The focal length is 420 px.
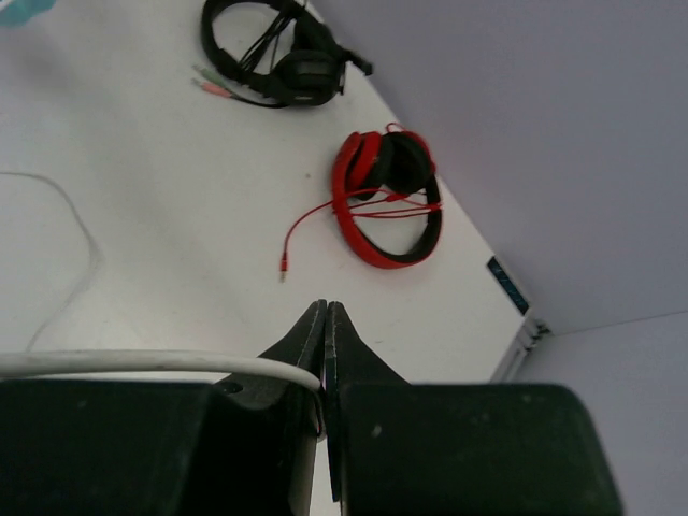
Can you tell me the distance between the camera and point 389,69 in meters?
0.652

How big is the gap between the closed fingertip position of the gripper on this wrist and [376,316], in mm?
402

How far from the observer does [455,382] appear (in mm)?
579

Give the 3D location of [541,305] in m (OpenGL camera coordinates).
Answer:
(0.336, -0.071, -0.715)

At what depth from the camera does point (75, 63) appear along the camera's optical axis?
44.5 centimetres

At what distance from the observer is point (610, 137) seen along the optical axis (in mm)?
514

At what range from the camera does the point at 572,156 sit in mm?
554

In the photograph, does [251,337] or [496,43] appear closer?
[251,337]

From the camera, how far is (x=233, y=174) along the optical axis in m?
0.501

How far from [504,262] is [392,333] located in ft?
0.924

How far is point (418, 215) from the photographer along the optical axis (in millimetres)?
633

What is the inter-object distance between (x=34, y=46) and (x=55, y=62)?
0.073ft

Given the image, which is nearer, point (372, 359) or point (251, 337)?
point (372, 359)

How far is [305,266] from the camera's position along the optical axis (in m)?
0.514

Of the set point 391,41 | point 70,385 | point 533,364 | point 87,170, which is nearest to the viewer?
point 70,385

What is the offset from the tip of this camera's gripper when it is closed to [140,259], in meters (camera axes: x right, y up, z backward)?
(-0.197, 0.021, -0.269)

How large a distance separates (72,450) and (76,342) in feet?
1.334

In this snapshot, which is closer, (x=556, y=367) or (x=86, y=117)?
(x=86, y=117)

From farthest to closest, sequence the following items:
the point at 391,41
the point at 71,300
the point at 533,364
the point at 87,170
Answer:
the point at 533,364 → the point at 391,41 → the point at 87,170 → the point at 71,300

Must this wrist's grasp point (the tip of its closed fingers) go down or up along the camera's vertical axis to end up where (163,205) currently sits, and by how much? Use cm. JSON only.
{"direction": "up", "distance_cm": 7.9}

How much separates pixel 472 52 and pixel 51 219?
536mm

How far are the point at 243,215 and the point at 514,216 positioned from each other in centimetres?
41.7

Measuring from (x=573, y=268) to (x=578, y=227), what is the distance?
2.89 inches

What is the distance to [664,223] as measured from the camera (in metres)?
0.528

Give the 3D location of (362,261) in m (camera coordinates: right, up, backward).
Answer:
(0.024, 0.004, -0.560)

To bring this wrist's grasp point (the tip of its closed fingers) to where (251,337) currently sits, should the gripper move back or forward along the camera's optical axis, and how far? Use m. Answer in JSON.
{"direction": "forward", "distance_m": 0.302}

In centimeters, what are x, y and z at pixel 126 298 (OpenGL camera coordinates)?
(-20.9, -3.3, -40.1)
